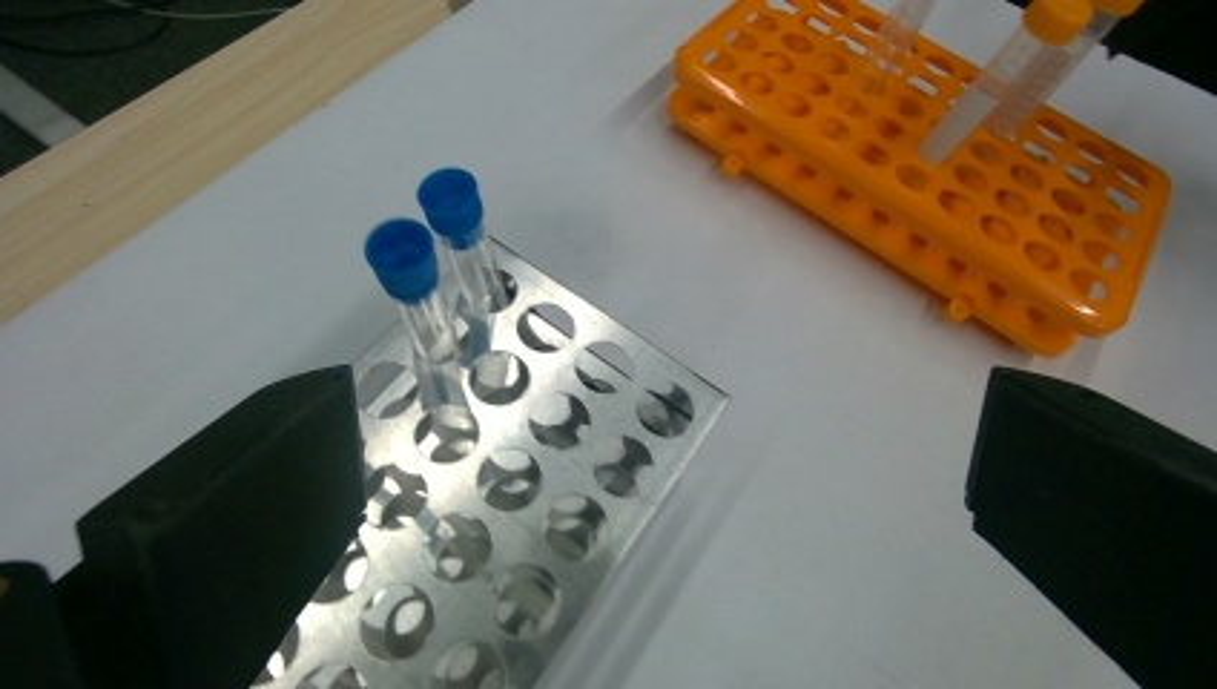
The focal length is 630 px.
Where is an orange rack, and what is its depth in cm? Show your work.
Pixel: (1020, 225)
Edge pixels: (690, 40), (1137, 289)
Size in pixels = √((1137 − 690)² + (289 − 40)²) = 512 px
Actual size ≈ 24.0 cm
Depth = focal length × actual size / size in pixels = 630 × 24.0 / 512 = 29.5 cm
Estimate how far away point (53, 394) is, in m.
0.25
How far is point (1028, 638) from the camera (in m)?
0.25
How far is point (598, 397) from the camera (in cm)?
19.6
